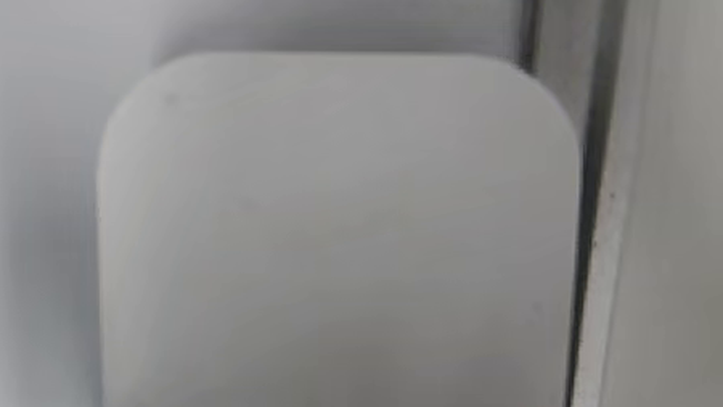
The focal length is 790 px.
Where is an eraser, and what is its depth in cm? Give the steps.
Position in the image: (326, 401)
Edges: (105, 394), (563, 394)
Span in pixels = 563 − 105 = 458 px
True span ≈ 6.1 cm
Depth = focal length × true span / span in pixels = 790 × 6.1 / 458 = 10.5 cm
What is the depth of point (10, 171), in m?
0.133
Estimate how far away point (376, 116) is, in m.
0.099
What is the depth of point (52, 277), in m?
0.138
